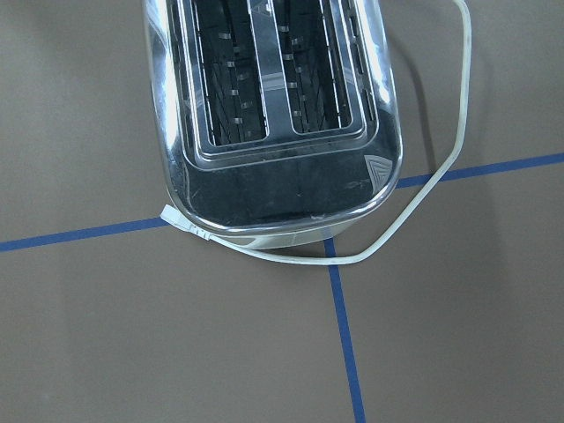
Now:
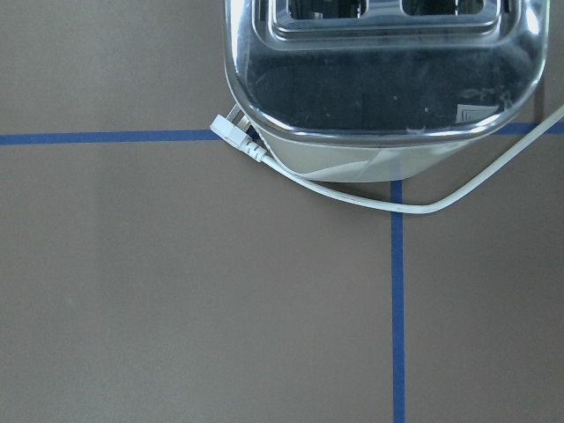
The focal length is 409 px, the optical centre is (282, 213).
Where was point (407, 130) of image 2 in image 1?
[312, 218]
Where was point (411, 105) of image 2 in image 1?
[311, 199]
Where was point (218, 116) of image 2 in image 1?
[167, 206]
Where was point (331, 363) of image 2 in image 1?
[298, 409]
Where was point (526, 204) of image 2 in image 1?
[436, 241]
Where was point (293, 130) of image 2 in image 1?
[227, 229]
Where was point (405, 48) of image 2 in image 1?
[300, 157]
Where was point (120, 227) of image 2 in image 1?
[87, 318]
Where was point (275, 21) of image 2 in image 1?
[200, 148]
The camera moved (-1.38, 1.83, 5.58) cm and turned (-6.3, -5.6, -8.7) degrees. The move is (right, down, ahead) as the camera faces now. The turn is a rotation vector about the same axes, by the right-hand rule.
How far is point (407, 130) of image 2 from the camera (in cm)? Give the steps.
Same point in image 1: (312, 218)
Lens distortion: small
Corrected for the turn = (312, 218) rotated by (6.3, 5.6, 8.7) degrees = (355, 180)
Disparity in x = 355 - 407 = -52 px
Pixels from centre = 355 - 282 = 73 px
Depth = (focal length × move right - pixels from centre × move ahead) / disparity = (409 × (-1.38) - 73 × 5.58) / (-52) = (-564.42 - 407.34) / (-52) = -971.76 / (-52) = 18.7 cm
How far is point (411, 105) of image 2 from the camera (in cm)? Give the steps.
Same point in image 1: (311, 199)
Lens distortion: small
Corrected for the turn = (311, 199) rotated by (6.3, 5.6, 8.7) degrees = (357, 161)
Disparity in y = 161 - 105 = 56 px
Pixels from centre = 161 - 213 = -52 px
Depth = (focal length × move down - pixels from centre × move ahead) / disparity = (409 × 1.83 - (-52) × 5.58) / 56 = (748.47 - (-290.16)) / 56 = 1038.63 / 56 = 18.5 cm
